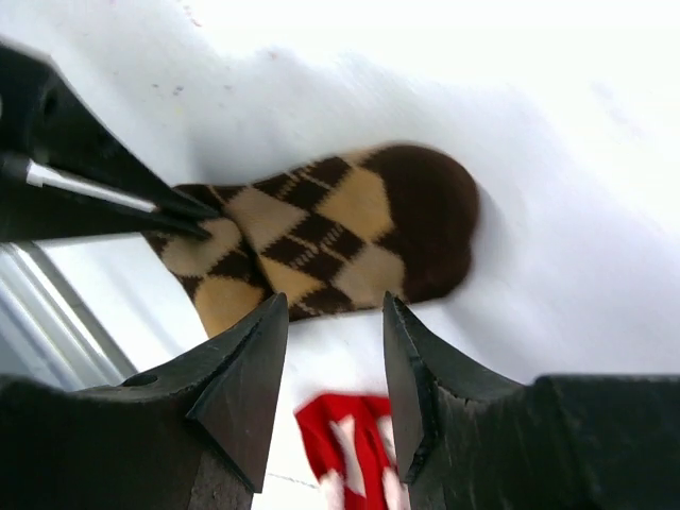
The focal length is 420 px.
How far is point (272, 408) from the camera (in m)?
0.124
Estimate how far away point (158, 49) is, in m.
0.228
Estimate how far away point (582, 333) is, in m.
0.185
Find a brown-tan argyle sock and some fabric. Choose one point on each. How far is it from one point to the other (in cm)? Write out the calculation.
Brown-tan argyle sock: pixel (338, 231), depth ≈ 19.8 cm
Fabric: pixel (347, 438), depth ≈ 24.3 cm
Gap across the image ≈ 11.8 cm
Depth gap = 24.3 − 19.8 = 4.5 cm
Distance = √(gap across the image² + depth gap²) = √(11.8² + 4.5²) = 12.6 cm
